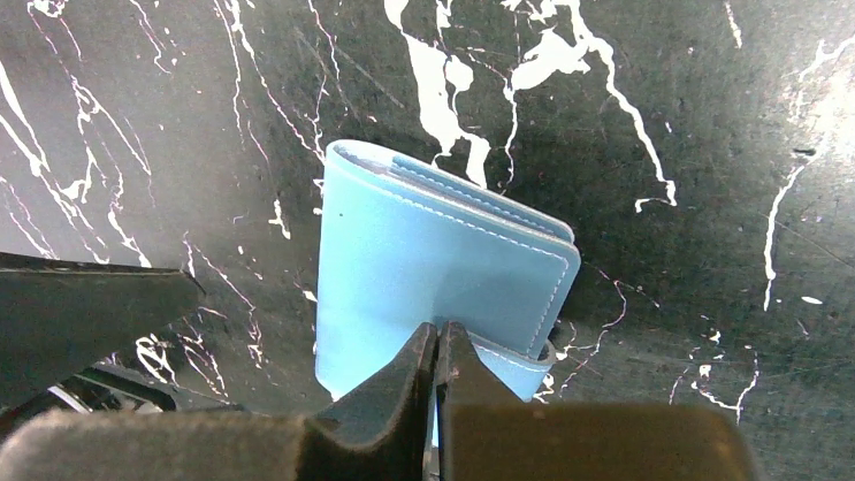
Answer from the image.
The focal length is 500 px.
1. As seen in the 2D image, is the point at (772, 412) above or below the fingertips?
In the 2D image, the point at (772, 412) is below the fingertips.
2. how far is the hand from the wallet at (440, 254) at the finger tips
The distance separating the wallet at (440, 254) from the fingertips is 0.025 m.
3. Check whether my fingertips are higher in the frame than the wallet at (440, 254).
No.
